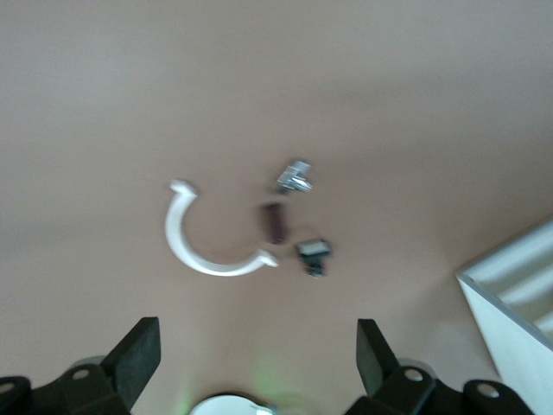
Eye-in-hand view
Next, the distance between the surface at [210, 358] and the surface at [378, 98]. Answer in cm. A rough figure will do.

54

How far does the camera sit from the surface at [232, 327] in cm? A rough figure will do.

61

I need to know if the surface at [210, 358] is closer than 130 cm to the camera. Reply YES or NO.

YES

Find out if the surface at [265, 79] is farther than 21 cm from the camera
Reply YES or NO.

YES

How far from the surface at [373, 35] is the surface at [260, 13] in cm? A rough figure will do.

16

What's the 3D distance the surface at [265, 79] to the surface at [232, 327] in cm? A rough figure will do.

42

